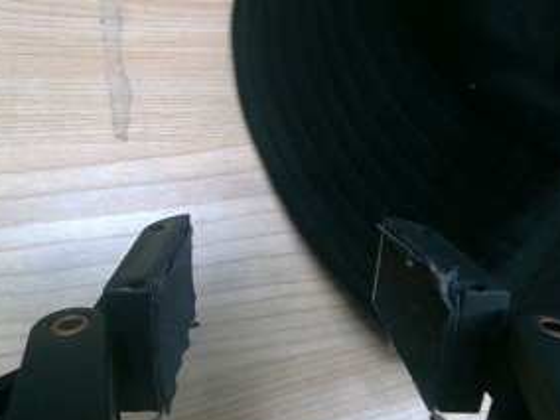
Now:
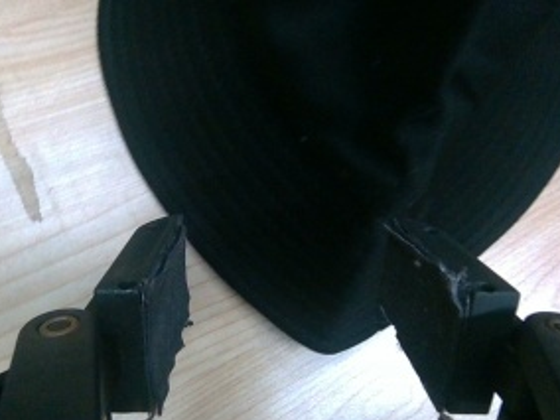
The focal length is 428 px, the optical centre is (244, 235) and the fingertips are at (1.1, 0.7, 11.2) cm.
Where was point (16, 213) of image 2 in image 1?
[101, 127]
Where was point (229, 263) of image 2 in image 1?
[330, 234]
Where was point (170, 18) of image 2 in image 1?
out of view
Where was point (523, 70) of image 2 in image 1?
out of view
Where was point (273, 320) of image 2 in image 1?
[369, 311]
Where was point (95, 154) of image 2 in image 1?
[205, 95]
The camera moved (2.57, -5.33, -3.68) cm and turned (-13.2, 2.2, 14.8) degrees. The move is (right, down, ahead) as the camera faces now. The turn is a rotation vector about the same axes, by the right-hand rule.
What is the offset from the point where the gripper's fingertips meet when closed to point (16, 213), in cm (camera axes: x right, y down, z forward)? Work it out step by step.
Same point in image 1: (101, 127)
Lens distortion: small
With the camera's turn undone = (101, 127) rotated by (13.2, -2.2, -14.8) degrees = (32, 60)
Parallax in y = 60 - 213 = -153 px
Pixels from centre = 60 - 235 = -175 px
Depth = (focal length · move down - pixels from centre · move ahead) / parallax = (428 · (-5.33) - (-175) · (-3.68)) / (-153) = (-2281.24 - 644) / (-153) = -2925.24 / (-153) = 19.1 cm
Right of the camera = (x - centre x) · depth / focal length = (16 - 244) · 19.1 / 428 = -10.2 cm
Down from the camera = (y - centre y) · depth / focal length = (213 - 235) · 19.1 / 428 = -1.0 cm
From the fingertips = (right, down, depth) - fingertips = (-10.2, -1.0, 19.1) - (1.1, 0.7, 11.2) = (-11.3, -1.7, 7.9) cm
Between the fingers? no
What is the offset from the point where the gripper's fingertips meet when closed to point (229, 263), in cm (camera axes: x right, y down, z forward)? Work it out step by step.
Same point in image 1: (330, 234)
Lens distortion: small
With the camera's turn undone = (330, 234) rotated by (13.2, -2.2, -14.8) degrees = (300, 114)
Parallax in y = 114 - 263 = -149 px
Pixels from centre = 114 - 235 = -121 px
Depth = (focal length · move down - pixels from centre · move ahead) / parallax = (428 · (-5.33) - (-121) · (-3.68)) / (-149) = (-2281.24 - 445.28) / (-149) = -2726.52 / (-149) = 18.3 cm
Right of the camera = (x - centre x) · depth / focal length = (229 - 244) · 18.3 / 428 = -0.6 cm
Down from the camera = (y - centre y) · depth / focal length = (263 - 235) · 18.3 / 428 = 1.2 cm
From the fingertips = (right, down, depth) - fingertips = (-0.6, 1.2, 18.3) - (1.1, 0.7, 11.2) = (-1.7, 0.5, 7.1) cm
Between the fingers? no
